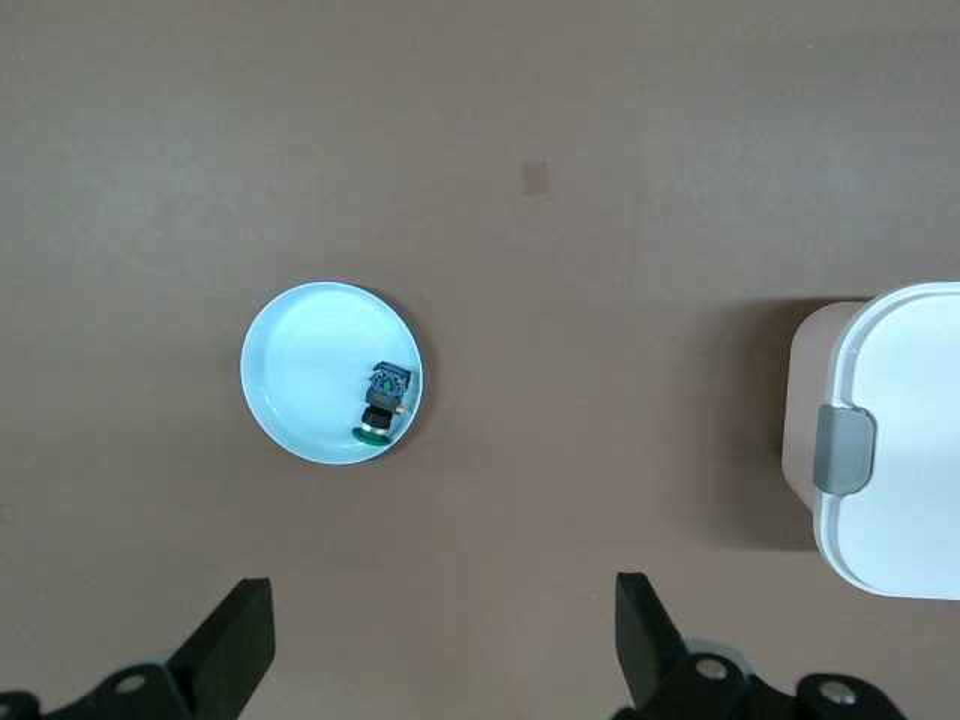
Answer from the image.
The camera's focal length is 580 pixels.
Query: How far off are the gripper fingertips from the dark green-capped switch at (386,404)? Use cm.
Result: 41.2 cm.
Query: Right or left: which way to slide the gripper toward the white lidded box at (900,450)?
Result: Right.
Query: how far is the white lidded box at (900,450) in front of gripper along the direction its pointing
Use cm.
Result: 24.9 cm.
